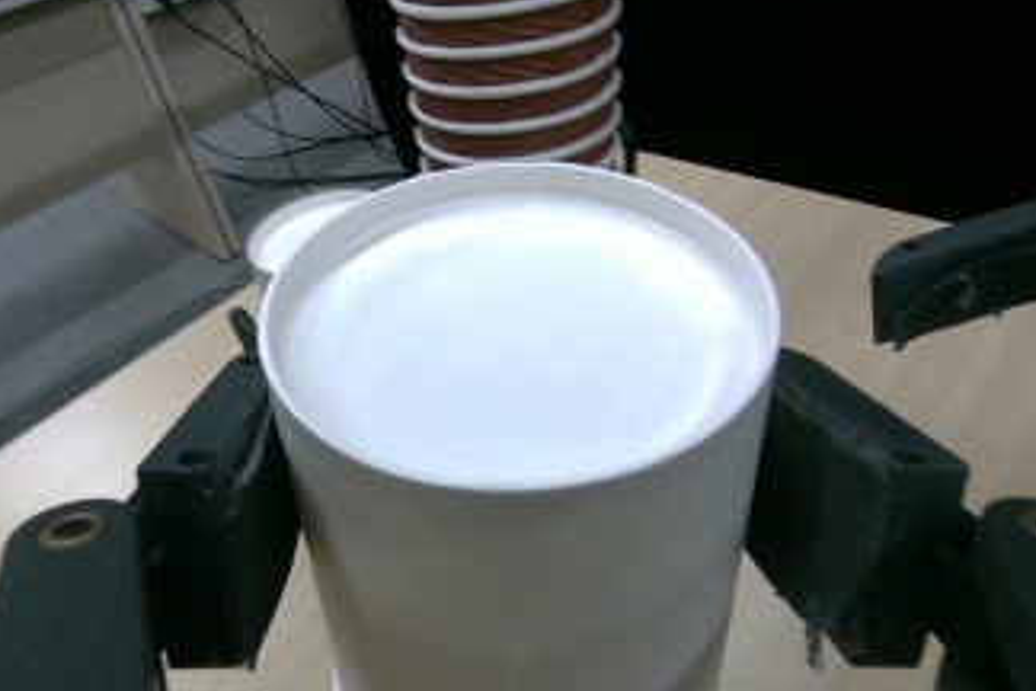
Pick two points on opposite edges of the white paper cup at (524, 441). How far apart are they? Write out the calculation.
Real span ~ 4.9 cm
Edge pixels: (282, 441), (759, 441)
Span in the image = 759 - 282 = 477 px
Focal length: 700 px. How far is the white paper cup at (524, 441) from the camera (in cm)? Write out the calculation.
Depth = focal length * real span / span in the image = 700 * 4.9 / 477 = 7.2 cm
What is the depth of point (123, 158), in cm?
145.9
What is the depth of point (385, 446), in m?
0.069
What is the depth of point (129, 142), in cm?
145.6
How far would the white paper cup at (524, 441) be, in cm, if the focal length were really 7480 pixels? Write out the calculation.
Depth = focal length * real span / span in the image = 7480 * 4.9 / 477 = 76.8 cm
